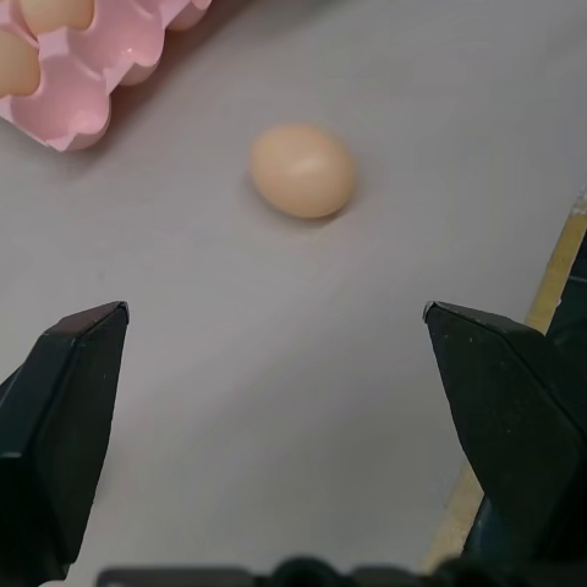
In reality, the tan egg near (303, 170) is 4.4cm wide.
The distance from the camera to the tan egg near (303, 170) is 19.4cm.
